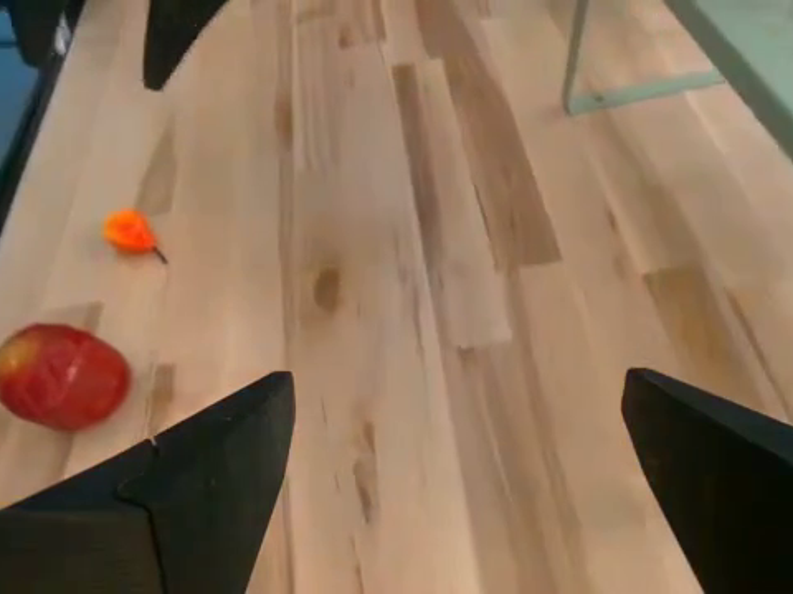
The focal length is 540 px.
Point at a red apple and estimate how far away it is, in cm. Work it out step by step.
Pixel: (56, 372)
Edges: (43, 425), (75, 329)
Size in the image = sqrt((75 - 43)**2 + (425 - 329)**2) = 101 px
Actual size ~ 5.2 cm
Distance = focal length * actual size / size in the image = 540 * 5.2 / 101 = 27.8 cm
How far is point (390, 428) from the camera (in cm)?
30.3
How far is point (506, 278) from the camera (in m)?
0.35
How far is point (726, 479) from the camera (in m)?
0.08
